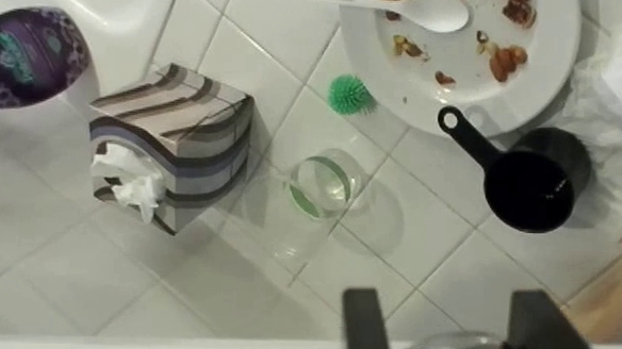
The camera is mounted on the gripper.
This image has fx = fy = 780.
The black measuring cup @ (528, 192): more than 20 inches from the lens or not?
(A) Yes
(B) No
A

What's the distance to the spot at pixel (344, 283) from the camera position?
(A) 80.7 inches
(B) 53.5 inches
(C) 23.5 inches
(D) 35.4 inches
D

What is the Euclidean distance between the spot at pixel (344, 283) and the black measuring cup @ (528, 192)?
(A) 36.8 inches
(B) 21.0 inches
(C) 12.0 inches
(D) 64.4 inches
C

Which of the two, the spot at pixel (45, 163) or the spot at pixel (185, 176), is further from the camera?
(A) the spot at pixel (185, 176)
(B) the spot at pixel (45, 163)
B

Distance of the spot at pixel (406, 267) from the lens?
(A) 33.1 inches
(B) 15.8 inches
(C) 69.2 inches
(D) 7.6 inches
A

is the spot at pixel (444, 241) further away than 50 inches from cam
(A) Yes
(B) No
B

